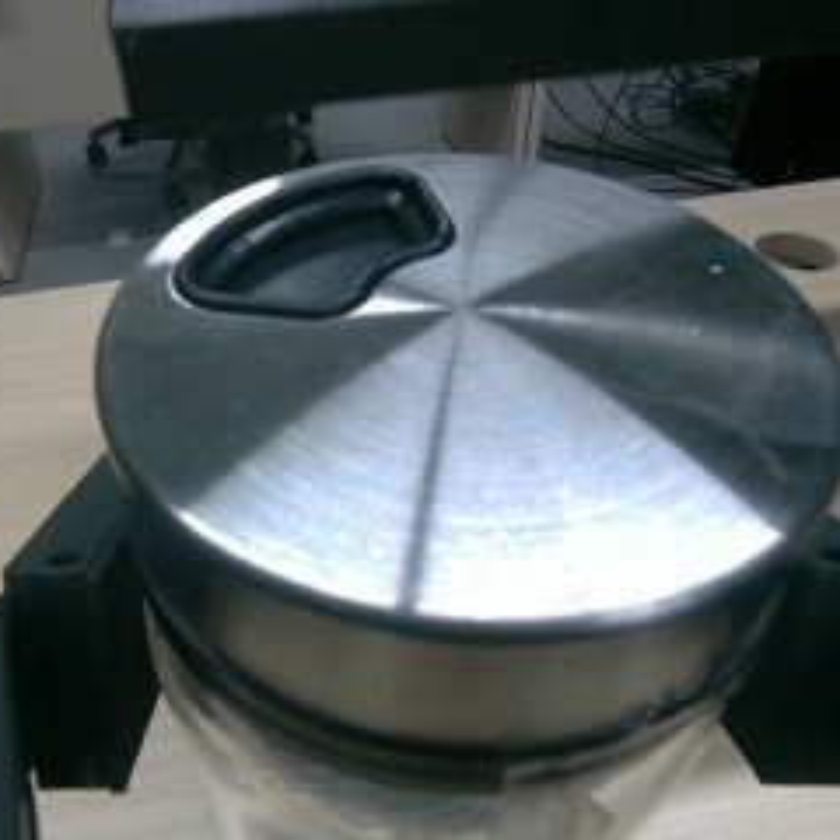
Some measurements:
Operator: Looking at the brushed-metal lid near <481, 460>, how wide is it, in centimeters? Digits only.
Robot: 6.0
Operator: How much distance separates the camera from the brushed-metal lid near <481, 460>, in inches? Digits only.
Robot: 2.4
